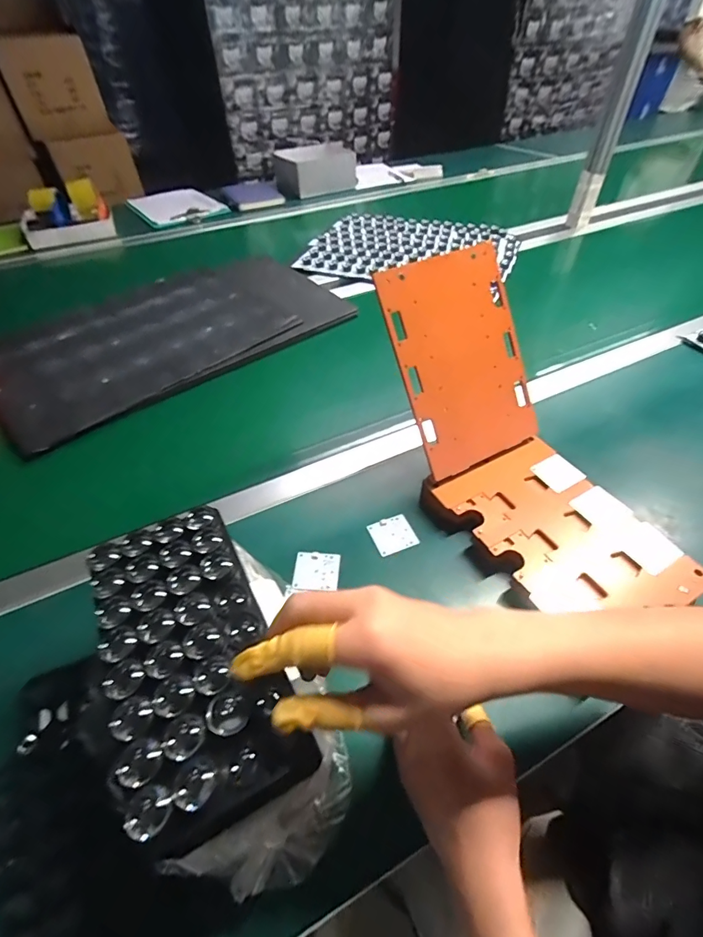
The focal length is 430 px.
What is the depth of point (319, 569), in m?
0.468
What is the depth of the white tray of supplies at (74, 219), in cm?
111.4
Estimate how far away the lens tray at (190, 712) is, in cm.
27.6
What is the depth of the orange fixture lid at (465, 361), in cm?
49.1
